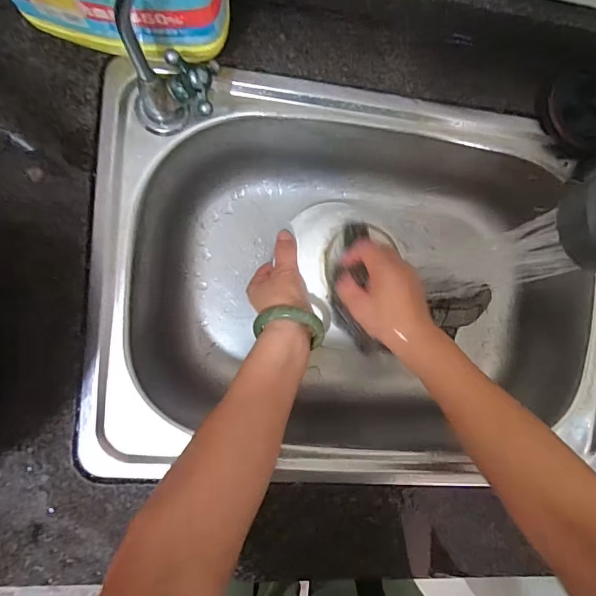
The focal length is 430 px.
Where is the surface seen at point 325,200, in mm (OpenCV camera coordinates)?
(38, -122, 537)

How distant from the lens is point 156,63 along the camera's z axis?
1.105ft

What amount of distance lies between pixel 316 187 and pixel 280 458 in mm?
318

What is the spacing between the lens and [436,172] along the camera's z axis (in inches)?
19.38

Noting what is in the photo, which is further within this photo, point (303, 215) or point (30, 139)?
point (303, 215)

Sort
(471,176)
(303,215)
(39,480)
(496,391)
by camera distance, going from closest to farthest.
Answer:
(496,391)
(39,480)
(471,176)
(303,215)

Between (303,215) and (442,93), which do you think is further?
(303,215)

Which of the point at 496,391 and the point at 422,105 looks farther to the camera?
the point at 422,105

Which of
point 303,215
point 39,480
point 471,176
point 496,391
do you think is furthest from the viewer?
point 303,215

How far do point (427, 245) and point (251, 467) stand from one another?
0.358 m

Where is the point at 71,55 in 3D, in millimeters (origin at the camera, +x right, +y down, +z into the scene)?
(-183, -198, 374)

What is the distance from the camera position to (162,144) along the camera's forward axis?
395mm

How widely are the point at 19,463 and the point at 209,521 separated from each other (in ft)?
0.613

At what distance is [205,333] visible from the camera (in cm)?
52.6

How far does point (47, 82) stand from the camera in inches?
14.73

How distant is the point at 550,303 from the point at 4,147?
22.81 inches

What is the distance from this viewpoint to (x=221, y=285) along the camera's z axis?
0.530 m

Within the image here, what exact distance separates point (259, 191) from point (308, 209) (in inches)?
2.47

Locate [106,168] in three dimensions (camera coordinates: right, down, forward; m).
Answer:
(-0.159, -0.109, 0.380)

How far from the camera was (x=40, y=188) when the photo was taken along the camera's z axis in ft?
1.226

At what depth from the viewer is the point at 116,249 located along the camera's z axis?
0.386 meters

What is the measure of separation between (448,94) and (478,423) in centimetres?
30.2

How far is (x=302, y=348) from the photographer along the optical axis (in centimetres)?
40.8
